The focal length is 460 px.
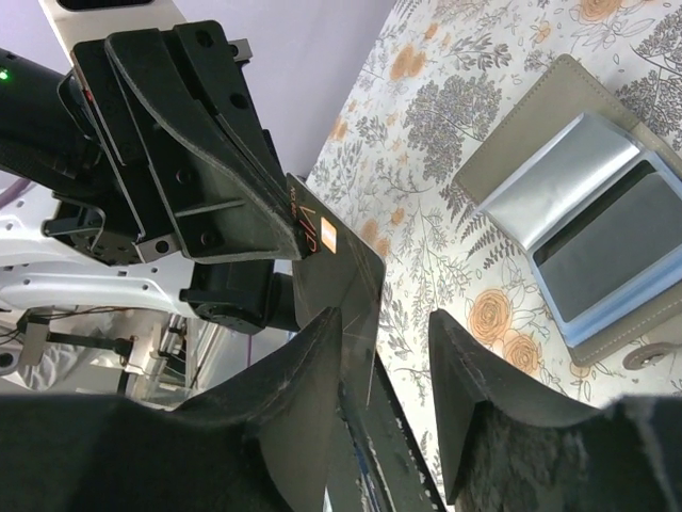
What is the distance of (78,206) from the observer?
33.6 cm

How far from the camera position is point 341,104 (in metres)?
0.73

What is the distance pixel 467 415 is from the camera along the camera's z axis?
73 millimetres

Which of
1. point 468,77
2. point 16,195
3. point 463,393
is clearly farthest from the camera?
point 468,77

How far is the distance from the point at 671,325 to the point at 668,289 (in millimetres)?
18

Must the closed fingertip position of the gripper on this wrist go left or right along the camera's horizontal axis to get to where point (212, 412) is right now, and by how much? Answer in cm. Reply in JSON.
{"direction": "left", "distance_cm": 3.3}

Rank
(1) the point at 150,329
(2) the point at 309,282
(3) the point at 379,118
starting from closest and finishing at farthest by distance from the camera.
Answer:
1. (2) the point at 309,282
2. (3) the point at 379,118
3. (1) the point at 150,329

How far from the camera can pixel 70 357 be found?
39.34 inches

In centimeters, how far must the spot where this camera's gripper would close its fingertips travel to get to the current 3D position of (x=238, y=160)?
8.6

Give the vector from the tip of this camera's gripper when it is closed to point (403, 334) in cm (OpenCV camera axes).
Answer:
(4.1, 4.9, 25.2)

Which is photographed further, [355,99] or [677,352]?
[355,99]

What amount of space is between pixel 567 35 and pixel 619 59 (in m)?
0.06

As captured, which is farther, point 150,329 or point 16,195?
point 150,329

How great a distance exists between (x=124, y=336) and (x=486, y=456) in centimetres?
152.8

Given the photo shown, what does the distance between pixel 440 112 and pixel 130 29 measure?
0.30 metres

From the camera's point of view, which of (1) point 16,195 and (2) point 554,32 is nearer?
(2) point 554,32

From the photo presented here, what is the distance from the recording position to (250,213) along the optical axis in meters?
0.19

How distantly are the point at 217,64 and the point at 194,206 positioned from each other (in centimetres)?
6.3

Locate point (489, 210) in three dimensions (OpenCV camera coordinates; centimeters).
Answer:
(9.6, -2.9, 29.0)

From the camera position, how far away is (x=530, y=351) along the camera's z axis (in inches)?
10.92

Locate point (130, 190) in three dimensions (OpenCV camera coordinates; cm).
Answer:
(-9.6, -3.0, 22.1)

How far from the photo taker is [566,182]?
264mm

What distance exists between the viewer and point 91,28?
20.9cm

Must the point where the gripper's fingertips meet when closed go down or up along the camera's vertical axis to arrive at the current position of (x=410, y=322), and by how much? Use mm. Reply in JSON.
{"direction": "down", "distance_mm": 38}

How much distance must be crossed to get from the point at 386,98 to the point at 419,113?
95 mm

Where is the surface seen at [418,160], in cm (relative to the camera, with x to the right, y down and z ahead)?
(7.8, -9.6, 45.9)

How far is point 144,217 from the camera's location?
0.23 metres
